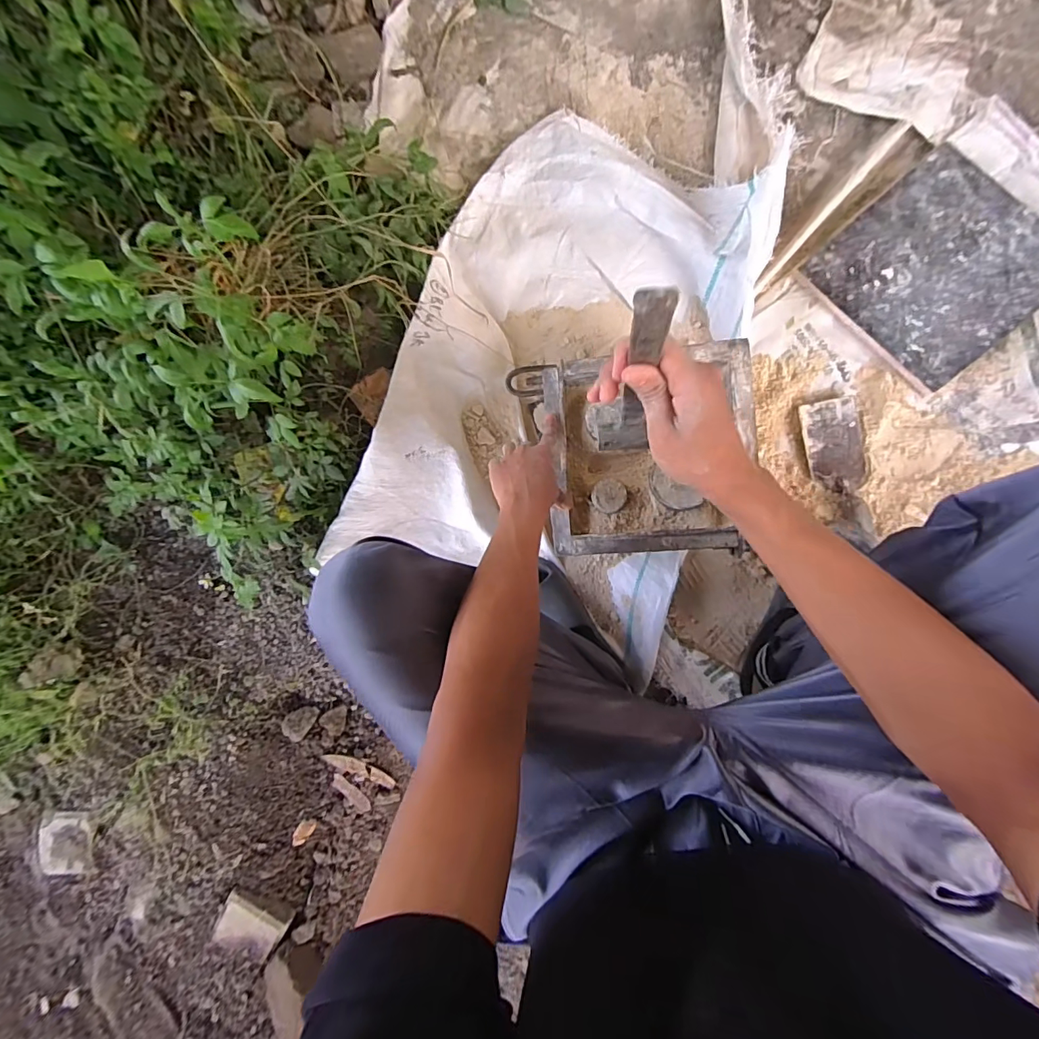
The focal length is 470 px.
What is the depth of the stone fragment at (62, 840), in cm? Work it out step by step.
Endpoints: (65, 812), (65, 876)
Physical span ≈ 10.9 cm
Apparent span = 876 − 812 = 64 px
Distance = focal length × physical span / apparent span = 470 × 10.9 / 64 = 80.0 cm
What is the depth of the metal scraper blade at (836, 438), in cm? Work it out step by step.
Endpoints: (832, 398), (850, 492)
Physical span ≈ 13.1 cm
Apparent span = √((850 − 832)² + (492 − 398)²) = 96 px
Distance = focal length × physical span / apparent span = 470 × 13.1 / 96 = 64.1 cm
